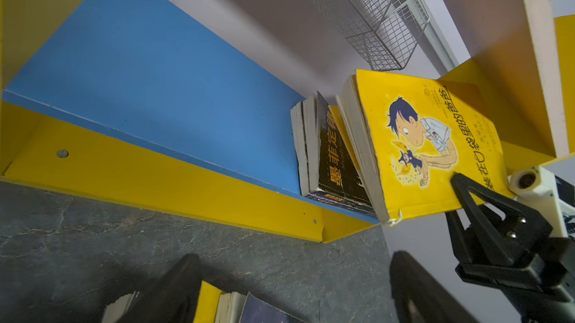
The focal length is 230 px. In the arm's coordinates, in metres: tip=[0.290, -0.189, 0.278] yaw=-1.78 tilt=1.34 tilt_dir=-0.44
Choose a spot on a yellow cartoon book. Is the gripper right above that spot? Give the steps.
Yellow cartoon book: pixel (422, 133)
Going straight down, the gripper lands at: (162, 314)
Offset right in the image ≈ 0.161 m
Offset up in the image ≈ 0.151 m
Image right, in the arm's axes = (cos(yaw), sin(yaw)) = (cos(-1.78), sin(-1.78)) = (-0.208, -0.978)
Image up, in the arm's axes = (-sin(yaw), cos(yaw)) = (0.978, -0.208)
Move = offset right · image right + offset up · image up = 0.161 · (-0.208, -0.978) + 0.151 · (0.978, -0.208) = (0.114, -0.189) m
Goal = tip + move = (0.290, -0.189) + (0.114, -0.189) = (0.404, -0.378) m
Length of the move = √(0.114² + (-0.189)²) = 0.221 m
Lined up (within 0.02 m)? 0.221 ≥ 0.02, so no
